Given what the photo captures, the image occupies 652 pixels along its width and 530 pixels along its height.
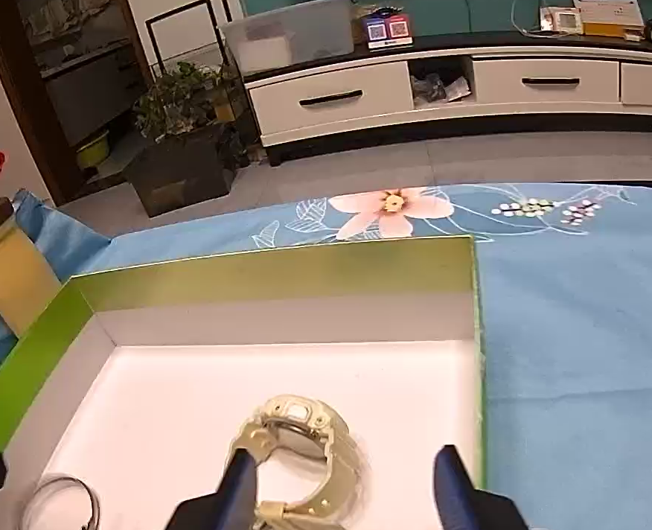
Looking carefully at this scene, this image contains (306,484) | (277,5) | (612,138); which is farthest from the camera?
(277,5)

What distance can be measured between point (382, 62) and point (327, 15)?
268 millimetres

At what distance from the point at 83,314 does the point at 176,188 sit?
1509 millimetres

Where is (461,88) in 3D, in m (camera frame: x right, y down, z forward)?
(0.504, -0.696, 1.633)

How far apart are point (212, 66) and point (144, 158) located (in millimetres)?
521

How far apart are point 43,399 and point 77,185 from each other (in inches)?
107.85

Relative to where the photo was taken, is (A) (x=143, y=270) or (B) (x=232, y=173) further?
(B) (x=232, y=173)

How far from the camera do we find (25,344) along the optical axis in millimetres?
250

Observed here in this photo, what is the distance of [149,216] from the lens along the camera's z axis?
1.77 meters

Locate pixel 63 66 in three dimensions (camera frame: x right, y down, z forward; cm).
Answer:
(-176.6, -142.3, 254.9)

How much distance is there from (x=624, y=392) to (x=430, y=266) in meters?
0.13

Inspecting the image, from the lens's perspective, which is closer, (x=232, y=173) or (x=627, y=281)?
(x=627, y=281)

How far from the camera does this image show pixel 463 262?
226 mm

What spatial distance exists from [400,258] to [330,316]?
2.32 inches

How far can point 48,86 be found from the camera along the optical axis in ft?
7.95

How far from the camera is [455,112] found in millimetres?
1631

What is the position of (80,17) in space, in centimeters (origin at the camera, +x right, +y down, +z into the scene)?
(-213.1, -226.1, 317.6)

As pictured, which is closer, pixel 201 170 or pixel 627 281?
pixel 627 281

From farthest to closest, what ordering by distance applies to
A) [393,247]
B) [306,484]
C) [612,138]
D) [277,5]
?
[277,5] → [612,138] → [393,247] → [306,484]

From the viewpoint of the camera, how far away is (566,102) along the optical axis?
1.52m

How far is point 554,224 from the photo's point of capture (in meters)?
0.34

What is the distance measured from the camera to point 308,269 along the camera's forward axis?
0.25m

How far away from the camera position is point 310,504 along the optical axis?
173 millimetres
